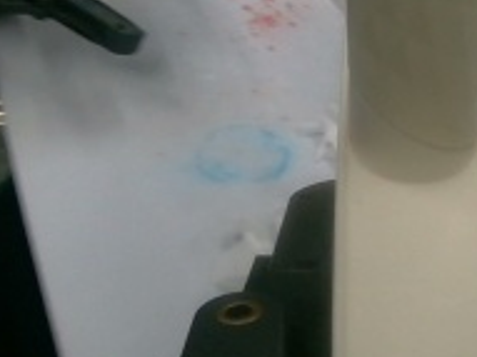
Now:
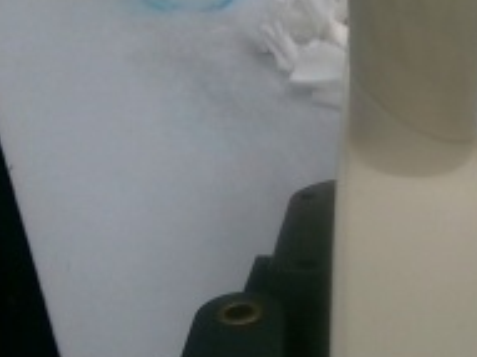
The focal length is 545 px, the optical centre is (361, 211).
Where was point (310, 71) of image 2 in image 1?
hidden
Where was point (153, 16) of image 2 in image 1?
[209, 188]
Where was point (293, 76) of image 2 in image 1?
hidden
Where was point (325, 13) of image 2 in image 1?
hidden
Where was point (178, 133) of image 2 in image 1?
hidden
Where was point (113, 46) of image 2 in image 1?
[171, 229]
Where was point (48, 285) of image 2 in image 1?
out of view
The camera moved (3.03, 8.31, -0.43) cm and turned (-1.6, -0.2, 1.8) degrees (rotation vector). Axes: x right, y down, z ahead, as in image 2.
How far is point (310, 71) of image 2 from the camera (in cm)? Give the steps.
In image 1: hidden, so can't triangulate
Depth ~ 25.5 cm
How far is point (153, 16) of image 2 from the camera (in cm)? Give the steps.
In image 1: (209, 188)
Lens distortion: small
Corrected for the turn = (209, 188) rotated by (1.6, 0.2, -1.8) degrees = (210, 178)
Parallax in y = 178 - 16 = 162 px
Pixels from centre = 178 - 211 = -33 px
Depth = (focal length * move down - pixels from centre * move ahead) / parallax = (545 * 8.31 - (-33) * (-0.43)) / 162 = (4528.95 - 14.19) / 162 = 4514.76 / 162 = 27.9 cm
